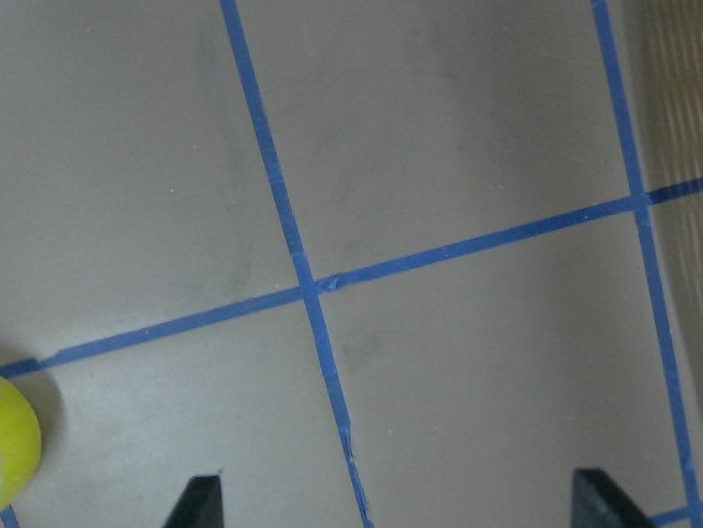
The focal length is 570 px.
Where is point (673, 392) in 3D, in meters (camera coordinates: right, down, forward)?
(0.236, 0.094, 0.414)

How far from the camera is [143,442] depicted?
1.307ft

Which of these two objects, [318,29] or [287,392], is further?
[287,392]

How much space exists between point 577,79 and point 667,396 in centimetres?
23.7

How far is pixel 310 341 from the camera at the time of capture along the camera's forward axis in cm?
39.6

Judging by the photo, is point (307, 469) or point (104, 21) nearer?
point (104, 21)

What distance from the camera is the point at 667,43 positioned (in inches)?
15.20

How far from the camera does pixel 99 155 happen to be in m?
0.376

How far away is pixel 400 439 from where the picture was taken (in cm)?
40.7

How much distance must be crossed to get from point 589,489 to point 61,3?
1.309 feet

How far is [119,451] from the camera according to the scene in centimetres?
39.8

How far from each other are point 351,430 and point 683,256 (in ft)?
0.874

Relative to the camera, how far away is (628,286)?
40.3 centimetres

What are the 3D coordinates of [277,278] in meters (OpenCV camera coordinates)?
(-0.051, 0.010, 0.390)

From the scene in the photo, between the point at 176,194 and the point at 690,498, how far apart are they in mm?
436

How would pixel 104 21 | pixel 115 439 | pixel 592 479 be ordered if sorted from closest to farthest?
pixel 592 479, pixel 104 21, pixel 115 439

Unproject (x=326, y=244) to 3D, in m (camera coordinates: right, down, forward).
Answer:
(-0.017, -0.013, 0.389)

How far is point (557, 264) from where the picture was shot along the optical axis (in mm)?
399

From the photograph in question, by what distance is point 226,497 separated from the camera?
1.330 ft

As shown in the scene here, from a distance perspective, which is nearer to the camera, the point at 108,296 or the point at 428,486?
the point at 108,296

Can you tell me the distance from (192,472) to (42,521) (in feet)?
0.367

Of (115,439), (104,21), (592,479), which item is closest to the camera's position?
(592,479)

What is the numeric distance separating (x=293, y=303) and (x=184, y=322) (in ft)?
0.246
